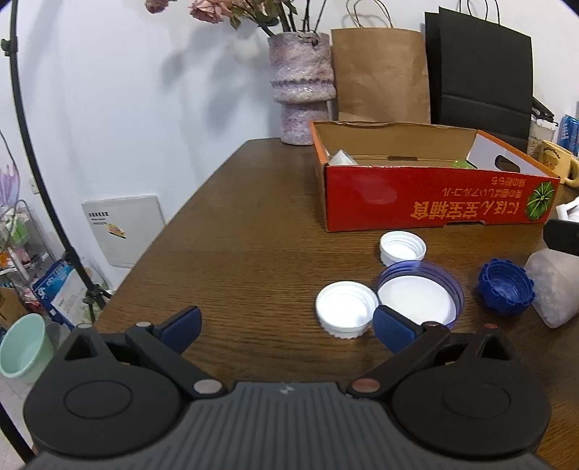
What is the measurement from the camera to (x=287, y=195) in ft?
1.140

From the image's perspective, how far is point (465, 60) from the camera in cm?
36.4

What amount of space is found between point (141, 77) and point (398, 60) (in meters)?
0.668

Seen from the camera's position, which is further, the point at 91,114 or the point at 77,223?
the point at 77,223

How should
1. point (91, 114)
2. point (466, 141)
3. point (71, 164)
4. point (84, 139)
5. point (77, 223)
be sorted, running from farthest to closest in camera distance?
point (77, 223) > point (71, 164) > point (84, 139) > point (91, 114) > point (466, 141)

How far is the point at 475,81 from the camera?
0.382m

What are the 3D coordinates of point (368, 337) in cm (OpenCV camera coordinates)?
(5.3, 6.4, 16.6)

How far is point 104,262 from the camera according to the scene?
3.474 ft

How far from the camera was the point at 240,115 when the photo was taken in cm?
62.6

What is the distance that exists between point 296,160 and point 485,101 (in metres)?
0.436

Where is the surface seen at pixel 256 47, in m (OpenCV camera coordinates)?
(-0.076, -0.459, 0.518)

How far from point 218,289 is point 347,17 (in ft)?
2.041

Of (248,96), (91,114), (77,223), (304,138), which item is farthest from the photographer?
(77,223)

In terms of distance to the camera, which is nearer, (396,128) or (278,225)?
(278,225)

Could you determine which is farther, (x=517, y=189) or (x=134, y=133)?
(x=134, y=133)

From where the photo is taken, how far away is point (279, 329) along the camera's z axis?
0.180 m

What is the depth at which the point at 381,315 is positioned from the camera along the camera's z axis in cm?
12.7

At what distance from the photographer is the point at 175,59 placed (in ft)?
1.788

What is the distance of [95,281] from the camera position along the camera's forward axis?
106.2 cm

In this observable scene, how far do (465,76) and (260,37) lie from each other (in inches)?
18.36

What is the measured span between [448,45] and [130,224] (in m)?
1.092

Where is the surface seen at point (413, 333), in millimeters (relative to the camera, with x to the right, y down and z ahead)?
(50, 37, 96)

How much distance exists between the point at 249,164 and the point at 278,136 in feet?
0.747
